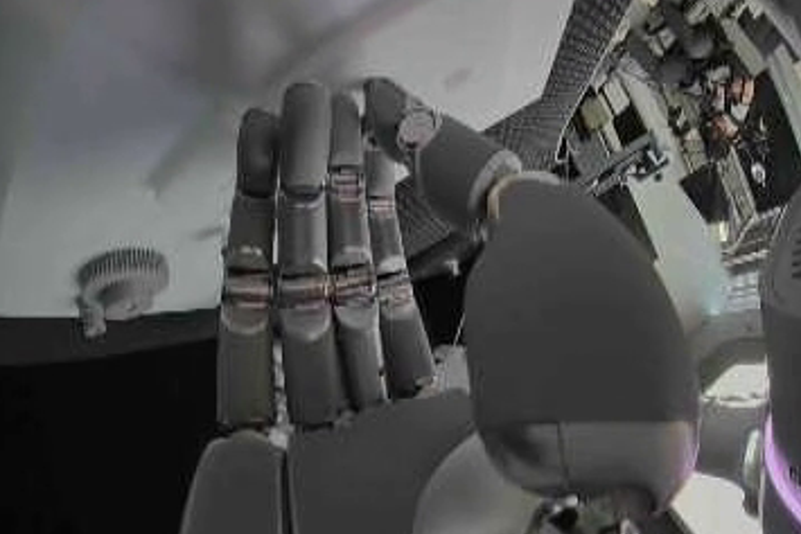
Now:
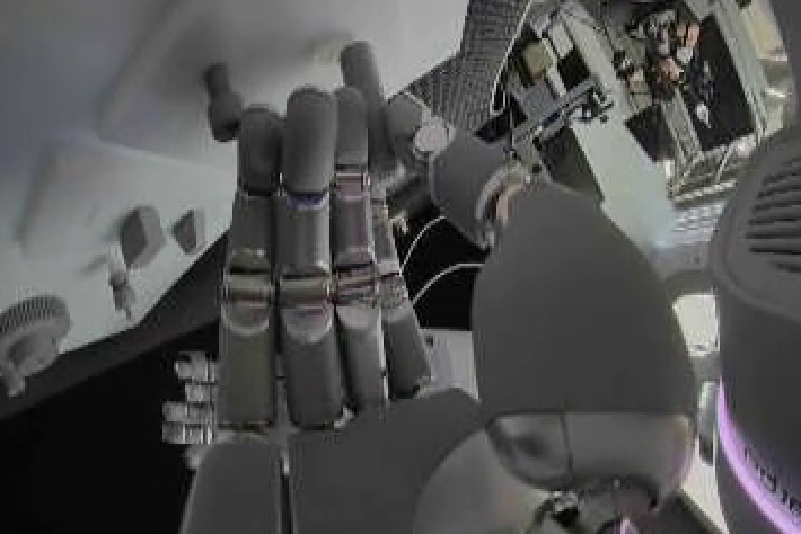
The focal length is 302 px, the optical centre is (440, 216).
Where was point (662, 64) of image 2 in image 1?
[717, 120]
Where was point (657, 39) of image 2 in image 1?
[713, 95]
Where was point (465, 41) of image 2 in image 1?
[546, 90]
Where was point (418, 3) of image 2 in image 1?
[519, 53]
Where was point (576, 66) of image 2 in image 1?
[632, 122]
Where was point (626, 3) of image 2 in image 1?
[680, 59]
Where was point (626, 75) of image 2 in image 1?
[681, 133]
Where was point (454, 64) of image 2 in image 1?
[534, 108]
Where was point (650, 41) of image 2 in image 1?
[706, 97]
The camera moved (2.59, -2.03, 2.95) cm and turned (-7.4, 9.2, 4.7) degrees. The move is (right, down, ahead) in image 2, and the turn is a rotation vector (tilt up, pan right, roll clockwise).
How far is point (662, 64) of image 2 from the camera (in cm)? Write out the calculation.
In image 1: (717, 120)
Lens distortion: too large to triangulate
Estimated depth ≈ 200.7 cm
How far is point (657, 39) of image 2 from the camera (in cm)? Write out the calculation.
In image 1: (713, 95)
Lens distortion: too large to triangulate
Estimated depth ≈ 194.7 cm
